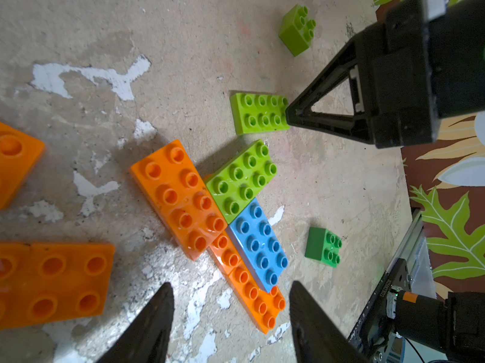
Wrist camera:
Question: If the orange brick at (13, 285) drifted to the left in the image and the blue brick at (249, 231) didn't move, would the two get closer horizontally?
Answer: No

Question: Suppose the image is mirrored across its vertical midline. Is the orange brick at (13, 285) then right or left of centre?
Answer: Right

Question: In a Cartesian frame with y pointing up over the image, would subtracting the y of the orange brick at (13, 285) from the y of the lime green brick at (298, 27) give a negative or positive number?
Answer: Positive

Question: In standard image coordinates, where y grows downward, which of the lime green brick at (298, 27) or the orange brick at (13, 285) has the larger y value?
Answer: The orange brick

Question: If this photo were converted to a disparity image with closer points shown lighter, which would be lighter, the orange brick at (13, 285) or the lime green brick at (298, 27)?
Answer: The orange brick

